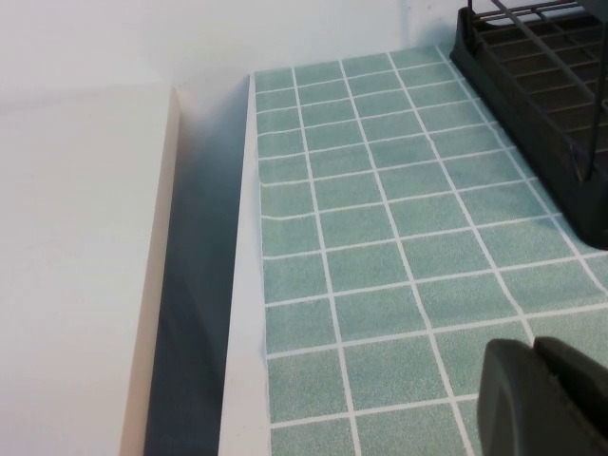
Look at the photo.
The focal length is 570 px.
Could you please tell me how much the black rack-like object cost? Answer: I'm afraid the photo can't tell me what it cost.
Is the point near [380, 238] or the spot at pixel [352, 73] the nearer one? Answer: point near [380, 238]
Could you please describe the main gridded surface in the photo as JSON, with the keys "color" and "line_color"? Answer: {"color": "pale green", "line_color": "white"}
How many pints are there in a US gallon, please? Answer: Eight US pints
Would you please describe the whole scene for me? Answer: A pale green surface with a grid of white lines fills much of the view, with a black rack-like object at the upper right. On the left is a plain white surface with a beige edge, next to a dark strip. Part of a dark gripper shows at the bottom right.
